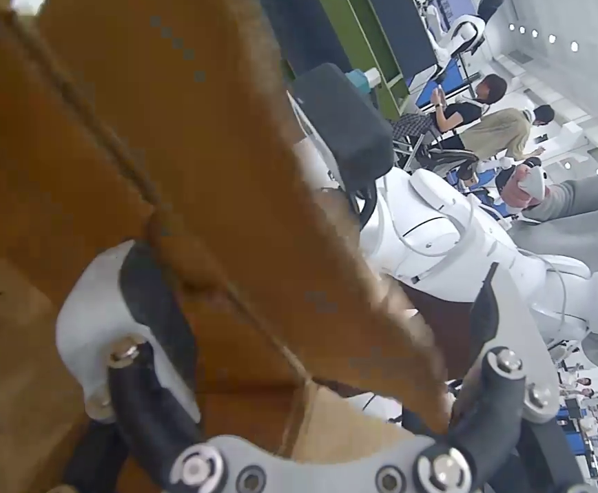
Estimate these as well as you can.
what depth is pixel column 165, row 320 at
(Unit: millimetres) about 100mm
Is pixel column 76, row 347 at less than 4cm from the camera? no
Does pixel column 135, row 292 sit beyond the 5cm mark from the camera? yes
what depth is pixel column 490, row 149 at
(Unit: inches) about 132.6in
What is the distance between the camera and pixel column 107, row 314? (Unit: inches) about 3.4in
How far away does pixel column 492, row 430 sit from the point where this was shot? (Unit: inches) about 2.5in
